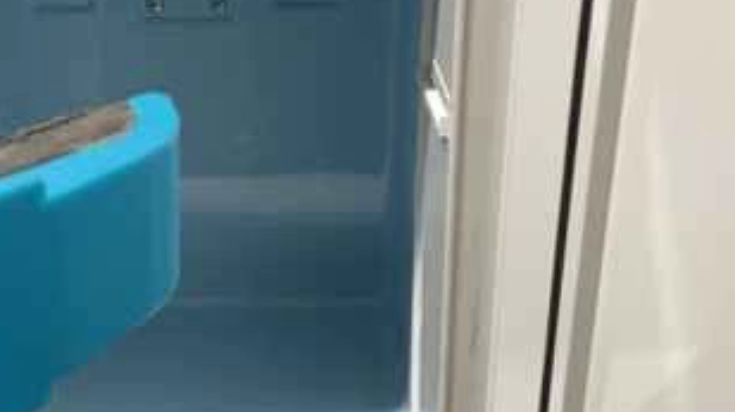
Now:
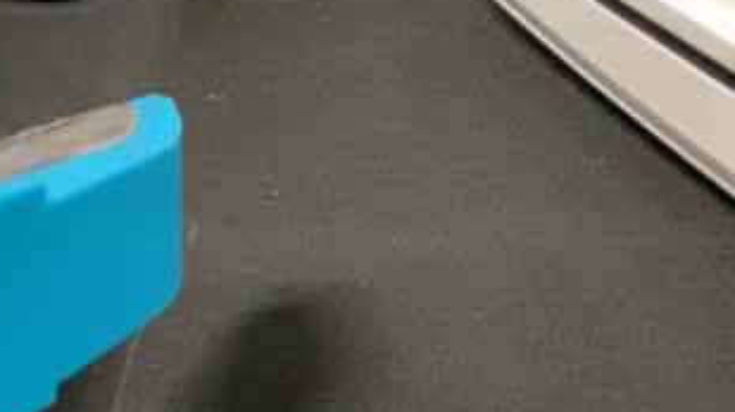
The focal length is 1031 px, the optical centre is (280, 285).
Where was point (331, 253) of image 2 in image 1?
out of view
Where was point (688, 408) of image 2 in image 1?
out of view
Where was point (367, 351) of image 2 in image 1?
out of view
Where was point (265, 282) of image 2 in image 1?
out of view
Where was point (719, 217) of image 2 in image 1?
out of view
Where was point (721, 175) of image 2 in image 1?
out of view
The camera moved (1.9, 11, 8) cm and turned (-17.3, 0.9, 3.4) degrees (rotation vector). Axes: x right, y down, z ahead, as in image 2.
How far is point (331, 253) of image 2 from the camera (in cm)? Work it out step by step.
In image 1: out of view, so can't triangulate
Estimated depth ≈ 22.9 cm
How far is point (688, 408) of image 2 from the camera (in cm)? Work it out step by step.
In image 1: out of view, so can't triangulate
Estimated depth ≈ 18.8 cm
